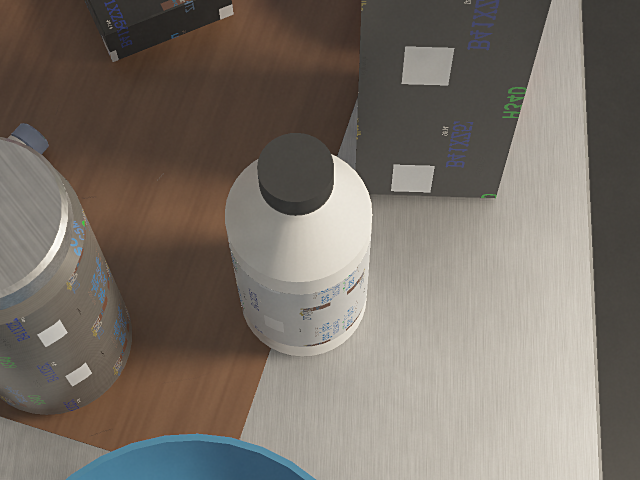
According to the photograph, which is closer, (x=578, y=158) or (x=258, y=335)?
(x=258, y=335)

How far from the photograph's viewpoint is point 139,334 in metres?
0.621

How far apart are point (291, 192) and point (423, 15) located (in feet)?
0.283

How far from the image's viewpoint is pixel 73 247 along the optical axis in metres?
0.492

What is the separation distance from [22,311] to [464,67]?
0.205m

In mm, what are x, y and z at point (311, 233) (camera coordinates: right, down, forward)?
(-3, -3, 510)

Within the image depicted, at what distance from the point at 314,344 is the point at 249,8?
0.202m

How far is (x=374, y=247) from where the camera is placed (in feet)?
2.095

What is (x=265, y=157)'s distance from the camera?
1.627 ft

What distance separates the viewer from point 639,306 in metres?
1.564

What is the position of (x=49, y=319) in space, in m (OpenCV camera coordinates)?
(-0.106, 0.031, 0.499)

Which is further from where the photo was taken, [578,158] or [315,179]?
[578,158]

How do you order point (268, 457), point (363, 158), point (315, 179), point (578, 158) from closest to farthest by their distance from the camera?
1. point (315, 179)
2. point (268, 457)
3. point (363, 158)
4. point (578, 158)

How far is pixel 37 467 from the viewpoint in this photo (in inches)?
23.50

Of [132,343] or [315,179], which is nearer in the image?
[315,179]

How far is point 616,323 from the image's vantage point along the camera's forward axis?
1.555 m

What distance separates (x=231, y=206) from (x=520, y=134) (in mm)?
198

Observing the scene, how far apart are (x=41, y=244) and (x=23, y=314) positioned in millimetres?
30

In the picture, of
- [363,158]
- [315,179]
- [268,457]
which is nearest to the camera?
[315,179]

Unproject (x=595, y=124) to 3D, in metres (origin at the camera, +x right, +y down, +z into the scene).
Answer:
(0.361, -0.151, 1.662)

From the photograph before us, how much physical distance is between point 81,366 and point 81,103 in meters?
0.172

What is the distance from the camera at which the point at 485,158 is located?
0.606 meters

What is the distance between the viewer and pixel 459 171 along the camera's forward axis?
620 mm
